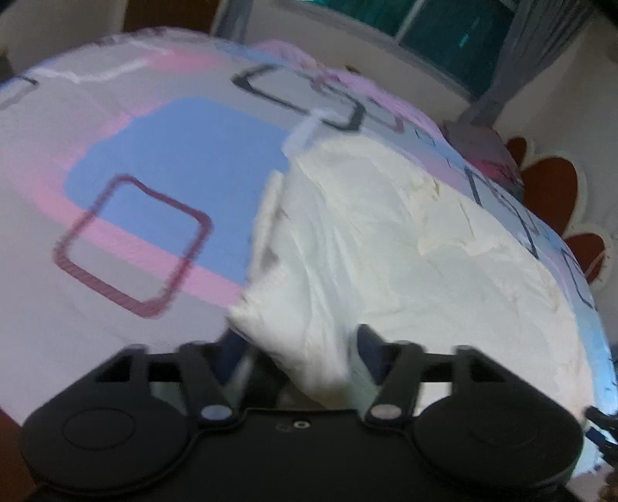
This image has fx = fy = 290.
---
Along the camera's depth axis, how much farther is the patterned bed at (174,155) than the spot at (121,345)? approx. 11.6 cm
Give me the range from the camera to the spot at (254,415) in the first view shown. approx. 6.0 cm
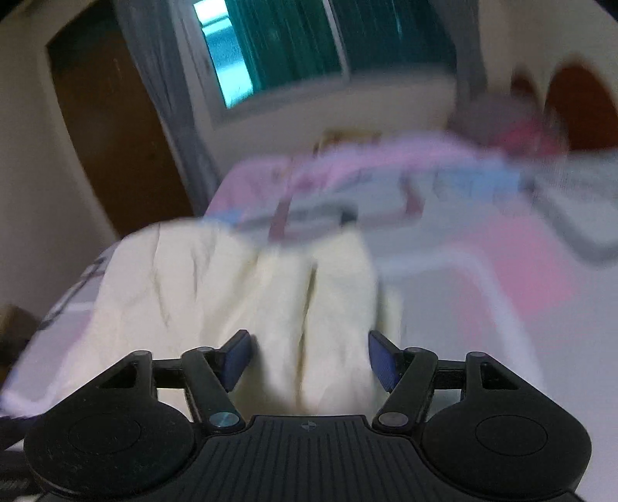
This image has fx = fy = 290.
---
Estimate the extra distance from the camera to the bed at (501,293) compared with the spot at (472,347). approx. 3.3 cm
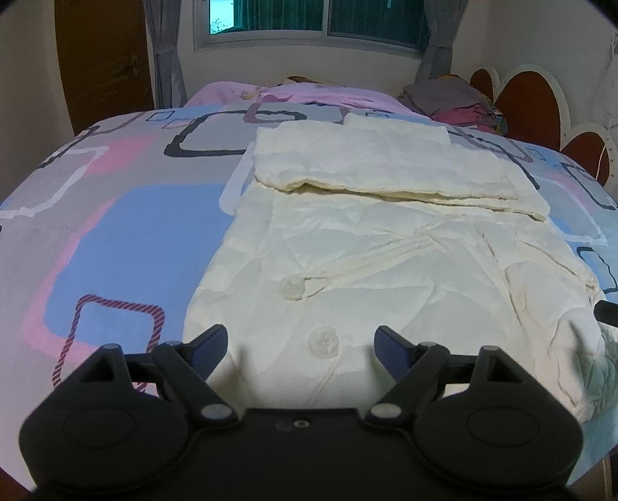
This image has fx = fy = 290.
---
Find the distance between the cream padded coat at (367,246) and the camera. approx. 26.8 cm
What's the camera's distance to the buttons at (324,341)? approx. 19.5 cm
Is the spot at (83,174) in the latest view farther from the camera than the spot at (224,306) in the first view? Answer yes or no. yes
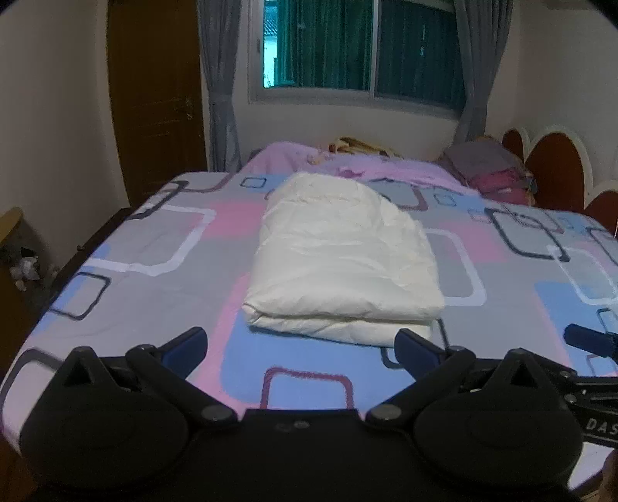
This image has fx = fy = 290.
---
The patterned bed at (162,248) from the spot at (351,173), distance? approx. 66.3 cm
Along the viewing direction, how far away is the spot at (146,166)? approx. 202.6 cm
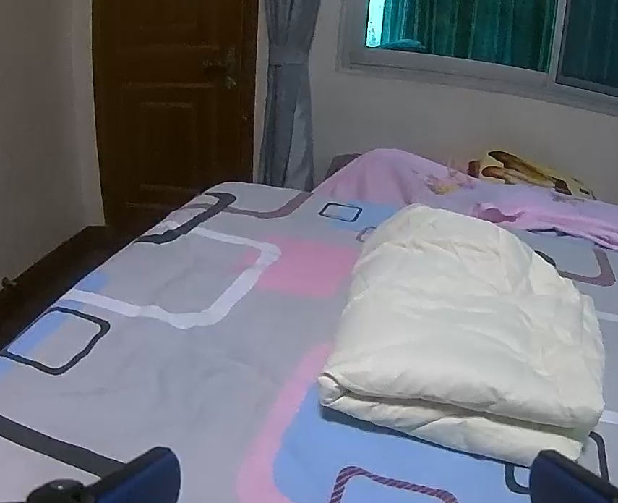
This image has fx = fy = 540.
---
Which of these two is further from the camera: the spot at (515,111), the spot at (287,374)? the spot at (515,111)
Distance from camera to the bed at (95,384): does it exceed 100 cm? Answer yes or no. no
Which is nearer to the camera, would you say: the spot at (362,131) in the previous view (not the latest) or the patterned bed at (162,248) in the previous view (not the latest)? the patterned bed at (162,248) in the previous view (not the latest)
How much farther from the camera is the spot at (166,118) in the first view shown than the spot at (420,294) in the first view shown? approx. 8.2 cm
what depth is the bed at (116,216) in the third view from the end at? approx. 32.6 cm
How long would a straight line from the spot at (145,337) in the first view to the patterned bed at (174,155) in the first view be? approx. 19.3 cm
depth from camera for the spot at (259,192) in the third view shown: approx. 34.3 cm
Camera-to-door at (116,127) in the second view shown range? approx. 149.4 cm
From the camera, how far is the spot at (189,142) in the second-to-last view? approx. 192.8 cm
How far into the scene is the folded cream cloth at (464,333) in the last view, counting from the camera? approx. 47.7 cm
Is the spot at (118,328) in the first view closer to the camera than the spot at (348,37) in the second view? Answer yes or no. yes
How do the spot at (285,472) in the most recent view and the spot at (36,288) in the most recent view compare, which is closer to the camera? the spot at (285,472) in the most recent view
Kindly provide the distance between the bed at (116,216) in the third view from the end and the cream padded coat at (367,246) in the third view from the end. approx. 32.2 cm
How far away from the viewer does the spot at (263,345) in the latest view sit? approx. 58.8 cm
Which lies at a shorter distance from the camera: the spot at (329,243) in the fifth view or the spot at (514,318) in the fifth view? the spot at (514,318) in the fifth view
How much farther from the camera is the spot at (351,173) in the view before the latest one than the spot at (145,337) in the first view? 77.3 cm
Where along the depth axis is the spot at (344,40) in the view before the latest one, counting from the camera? approx. 158.8 cm
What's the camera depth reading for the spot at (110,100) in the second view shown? approx. 137.0 cm
